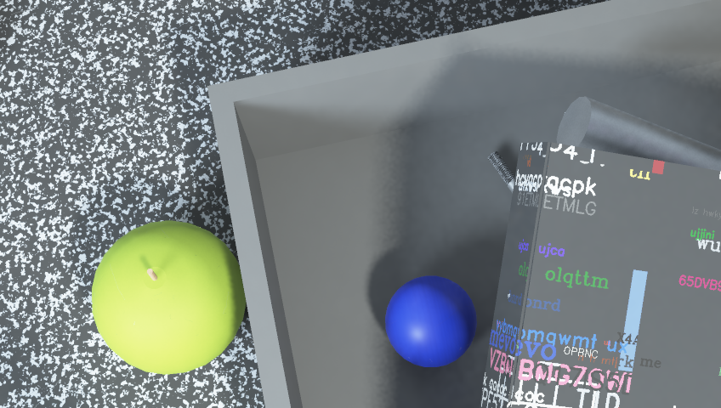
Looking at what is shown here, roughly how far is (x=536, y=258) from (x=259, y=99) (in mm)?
168

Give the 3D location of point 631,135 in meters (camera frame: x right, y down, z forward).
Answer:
(0.115, -0.029, 0.565)

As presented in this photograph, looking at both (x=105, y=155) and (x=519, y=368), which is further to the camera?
(x=105, y=155)

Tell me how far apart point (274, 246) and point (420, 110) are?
96 mm

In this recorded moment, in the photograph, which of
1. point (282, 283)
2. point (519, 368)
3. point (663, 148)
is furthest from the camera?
point (282, 283)

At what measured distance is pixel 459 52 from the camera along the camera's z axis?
0.586 m

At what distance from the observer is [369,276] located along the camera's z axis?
0.630 meters

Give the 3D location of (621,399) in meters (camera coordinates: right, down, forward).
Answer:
(0.096, 0.072, 0.487)

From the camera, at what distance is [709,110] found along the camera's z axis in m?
0.647

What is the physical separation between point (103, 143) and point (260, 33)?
3.84 inches

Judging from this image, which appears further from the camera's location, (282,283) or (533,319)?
(282,283)

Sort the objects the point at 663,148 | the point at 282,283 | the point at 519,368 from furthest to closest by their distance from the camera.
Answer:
the point at 282,283 → the point at 663,148 → the point at 519,368

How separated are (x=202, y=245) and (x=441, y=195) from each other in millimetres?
124

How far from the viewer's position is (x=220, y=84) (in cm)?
58.8

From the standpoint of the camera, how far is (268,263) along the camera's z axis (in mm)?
587

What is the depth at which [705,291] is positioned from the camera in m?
0.493

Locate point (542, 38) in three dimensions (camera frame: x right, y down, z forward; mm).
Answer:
(81, -73, 589)

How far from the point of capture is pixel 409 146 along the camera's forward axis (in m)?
0.650

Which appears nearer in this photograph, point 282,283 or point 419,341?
point 419,341

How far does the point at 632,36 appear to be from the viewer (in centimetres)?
60.7

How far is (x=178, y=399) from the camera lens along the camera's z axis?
0.619 metres

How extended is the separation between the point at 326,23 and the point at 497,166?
0.119 metres

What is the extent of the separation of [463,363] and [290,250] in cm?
9.9
